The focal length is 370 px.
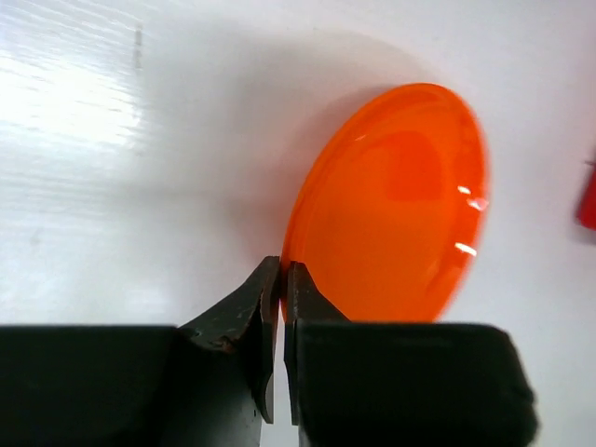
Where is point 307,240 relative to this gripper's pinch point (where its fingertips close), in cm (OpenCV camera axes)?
(1.1, -1.0, 2.3)

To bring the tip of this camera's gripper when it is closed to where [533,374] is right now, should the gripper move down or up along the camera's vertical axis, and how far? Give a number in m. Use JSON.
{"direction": "down", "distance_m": 0.109}

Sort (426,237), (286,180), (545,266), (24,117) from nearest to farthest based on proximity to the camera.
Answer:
(24,117) < (286,180) < (426,237) < (545,266)

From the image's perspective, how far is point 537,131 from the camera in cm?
23.0

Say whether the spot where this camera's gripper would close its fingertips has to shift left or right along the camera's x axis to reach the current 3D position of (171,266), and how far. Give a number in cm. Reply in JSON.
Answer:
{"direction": "left", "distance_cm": 5.7}

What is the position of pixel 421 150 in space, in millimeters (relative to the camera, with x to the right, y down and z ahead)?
(64, -40, 191)

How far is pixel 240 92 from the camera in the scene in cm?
16.8

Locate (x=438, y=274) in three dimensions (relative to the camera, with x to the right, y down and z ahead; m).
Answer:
(0.087, 0.029, 0.226)

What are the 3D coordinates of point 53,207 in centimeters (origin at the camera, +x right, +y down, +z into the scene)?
(-10.7, -0.9, 15.8)

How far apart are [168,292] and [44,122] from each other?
0.305 feet

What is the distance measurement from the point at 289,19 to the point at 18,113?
4.74 inches

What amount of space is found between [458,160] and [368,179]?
0.061 meters

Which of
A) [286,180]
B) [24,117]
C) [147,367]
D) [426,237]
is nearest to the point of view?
[147,367]

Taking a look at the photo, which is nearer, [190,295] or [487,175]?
[190,295]

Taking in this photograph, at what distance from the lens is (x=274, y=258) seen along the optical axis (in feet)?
0.472

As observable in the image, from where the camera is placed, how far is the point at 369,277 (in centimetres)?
20.2

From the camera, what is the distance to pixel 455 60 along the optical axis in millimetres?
198

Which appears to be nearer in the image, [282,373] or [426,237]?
[282,373]

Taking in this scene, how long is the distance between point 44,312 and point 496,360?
196 mm

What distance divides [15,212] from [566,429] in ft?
1.546

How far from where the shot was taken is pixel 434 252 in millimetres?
221

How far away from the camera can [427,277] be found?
224mm

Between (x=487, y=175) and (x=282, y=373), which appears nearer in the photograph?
(x=282, y=373)

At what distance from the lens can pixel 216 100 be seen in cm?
16.6

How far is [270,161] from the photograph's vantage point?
182mm

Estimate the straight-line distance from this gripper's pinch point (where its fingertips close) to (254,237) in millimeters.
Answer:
47
